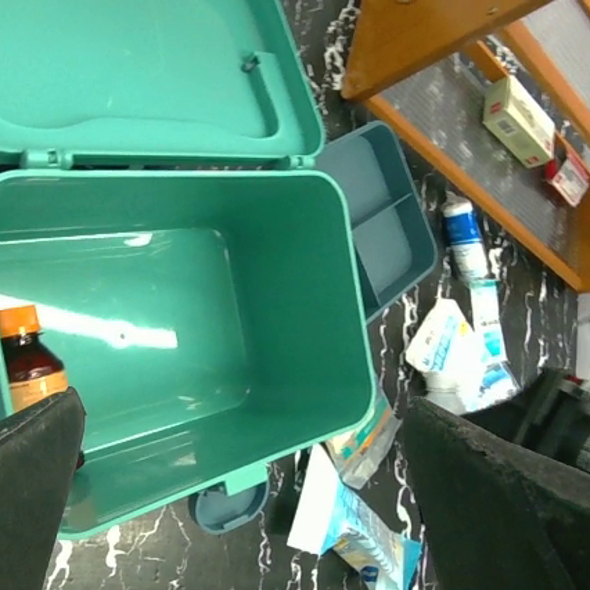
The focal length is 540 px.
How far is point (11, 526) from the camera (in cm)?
10.6
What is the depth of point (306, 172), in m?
0.315
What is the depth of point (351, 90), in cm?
50.7
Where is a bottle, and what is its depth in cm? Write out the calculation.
Position in the image: (464, 234)
Opposite edges: (455, 199), (475, 279)
Size in the image = √((475 - 455)² + (279 - 199)²) = 82 px
Actual size ≈ 9.2 cm
Depth = focal length × actual size / size in the image = 540 × 9.2 / 82 = 60.6 cm
